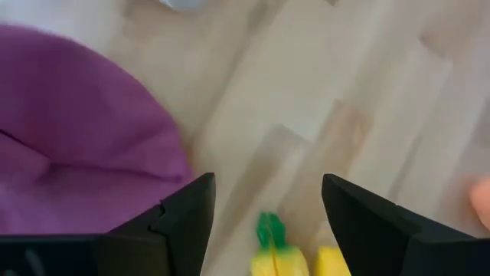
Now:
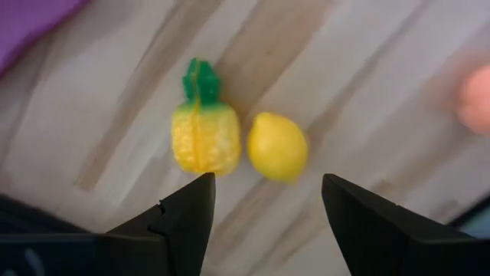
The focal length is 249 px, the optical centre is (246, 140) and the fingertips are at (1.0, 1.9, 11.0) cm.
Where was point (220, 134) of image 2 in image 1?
[296, 274]
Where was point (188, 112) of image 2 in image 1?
[268, 258]
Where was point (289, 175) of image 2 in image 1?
out of view
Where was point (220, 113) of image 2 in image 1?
[293, 254]
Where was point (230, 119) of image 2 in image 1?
[301, 258]
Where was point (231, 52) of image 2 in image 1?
[287, 201]
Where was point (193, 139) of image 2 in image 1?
out of view
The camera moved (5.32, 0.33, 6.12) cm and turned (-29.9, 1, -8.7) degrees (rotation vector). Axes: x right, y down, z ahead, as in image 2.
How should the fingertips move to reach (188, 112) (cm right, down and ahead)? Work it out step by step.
Match in image 1: (268, 258)
Lens distortion: small
Corrected for the turn = (268, 258) rotated by (29.9, -1, 8.7) degrees = (255, 122)
Shift in x = 255 - 188 = 67 px
Pixels from centre = 255 - 246 = 9 px
Depth = (focal length × move right - pixels from centre × move ahead) / shift = (249 × 5.32 - 9 × 6.12) / 67 = (1324.68 - 55.08) / 67 = 1269.6 / 67 = 18.9 cm
Right of the camera = (x - centre x) × depth / focal length = (188 - 246) × 18.9 / 249 = -4.4 cm
Down from the camera = (y - centre y) × depth / focal length = (112 - 140) × 18.9 / 249 = -2.1 cm
From the fingertips = (right, down, depth) - fingertips = (-4.4, -2.1, 18.9) - (1.0, 1.9, 11.0) = (-5.4, -4.0, 7.9) cm
Between the fingers? no
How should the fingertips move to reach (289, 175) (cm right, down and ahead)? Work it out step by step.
Match in image 1: out of view, so can't triangulate
Estimated depth ≈ 20.3 cm
Right of the camera = (x - centre x) × depth / focal length = (289 - 246) × 20.3 / 249 = 3.5 cm
Down from the camera = (y - centre y) × depth / focal length = (175 - 140) × 20.3 / 249 = 2.9 cm
From the fingertips = (right, down, depth) - fingertips = (3.5, 2.9, 20.3) - (1.0, 1.9, 11.0) = (2.5, 1.0, 9.3) cm
Between the fingers? no
